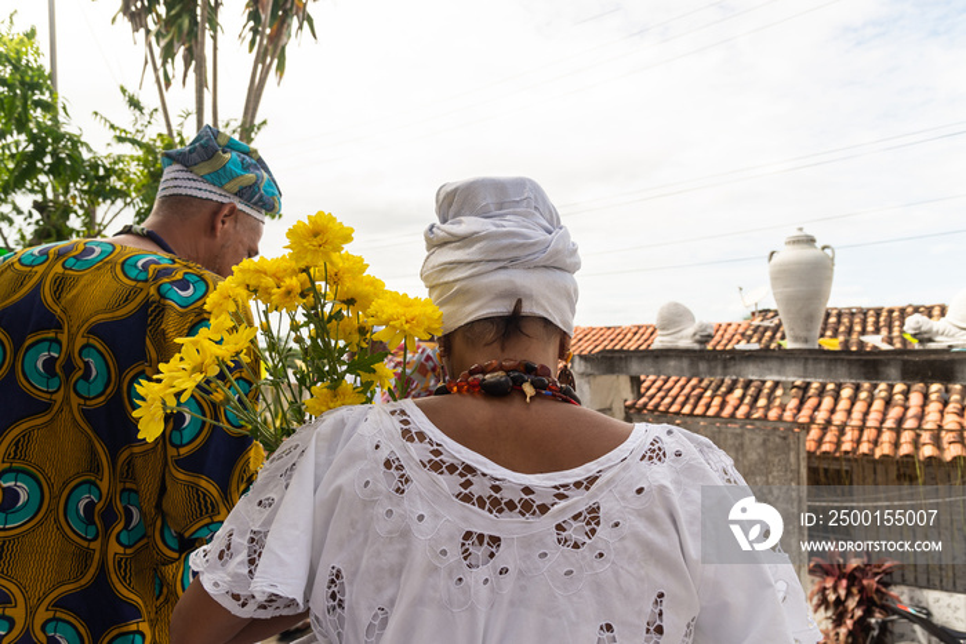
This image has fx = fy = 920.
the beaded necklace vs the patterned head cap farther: patterned head cap
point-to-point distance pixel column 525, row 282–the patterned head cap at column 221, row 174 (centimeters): 74.5
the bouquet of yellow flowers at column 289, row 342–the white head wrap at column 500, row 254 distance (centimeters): 29.9
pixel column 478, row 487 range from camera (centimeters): 105.9
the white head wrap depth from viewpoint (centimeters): 115.3
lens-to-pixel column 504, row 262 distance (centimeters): 115.3
